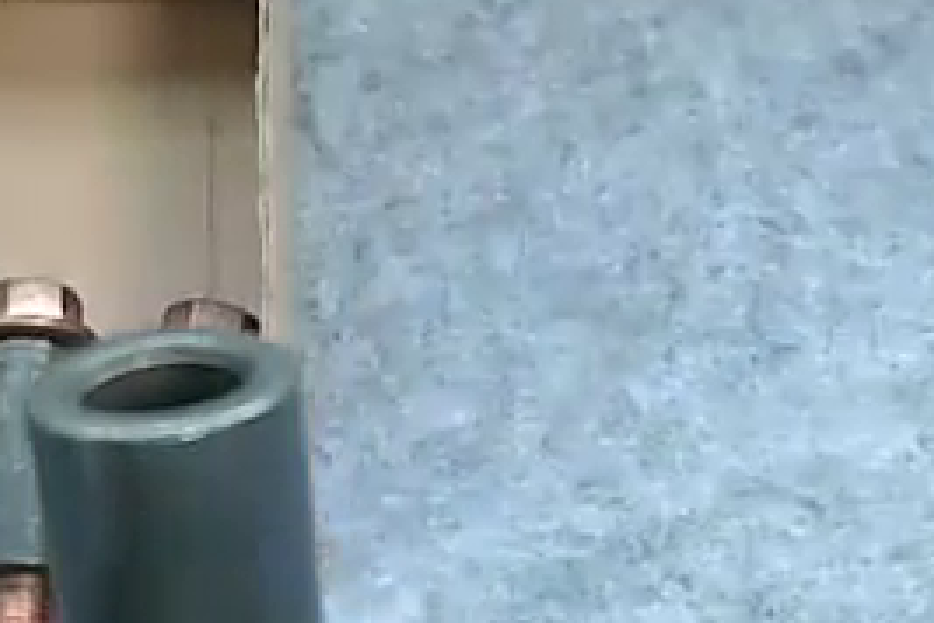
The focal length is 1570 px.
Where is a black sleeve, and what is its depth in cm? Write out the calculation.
Pixel: (173, 572)
Edges: (54, 619), (315, 591)
Size in pixels = √((315 − 54)² + (619 − 591)²) = 262 px
Actual size ≈ 1.8 cm
Distance = focal length × actual size / size in pixels = 1570 × 1.8 / 262 = 10.8 cm
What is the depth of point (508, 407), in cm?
23.6
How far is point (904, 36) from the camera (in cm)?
25.3
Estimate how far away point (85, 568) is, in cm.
10.3
